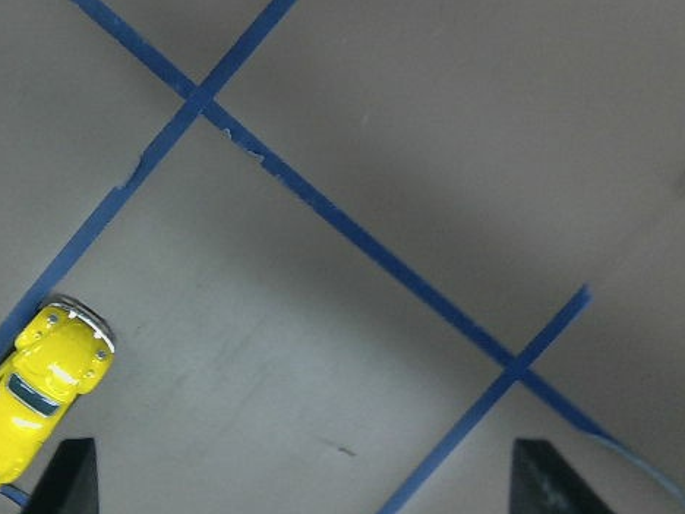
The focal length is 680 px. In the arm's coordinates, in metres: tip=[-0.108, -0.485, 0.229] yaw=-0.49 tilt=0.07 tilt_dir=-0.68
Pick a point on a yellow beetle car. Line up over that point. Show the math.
Yellow beetle car: pixel (59, 359)
Going straight down, the gripper lands at: (246, 265)
Gap right in the picture ≈ -0.100 m
Gap up in the picture ≈ -0.041 m
Picture right, in the arm's axes = (cos(yaw), sin(yaw)) = (cos(-0.49), sin(-0.49)) = (0.882, -0.471)
Picture up, in the arm's axes = (-sin(yaw), cos(yaw)) = (0.471, 0.882)
Move = gap right * picture right + gap up * picture up = -0.100 * (0.882, -0.471) + (-0.041) * (0.471, 0.882) = (-0.108, 0.011) m
Target = tip + move = (-0.108, -0.485) + (-0.108, 0.011) = (-0.216, -0.474) m
Distance to move = sqrt((-0.108)^2 + 0.011^2) = 0.109 m
Lined up before moving (within 0.02 m)? 0.109 >= 0.02, so no
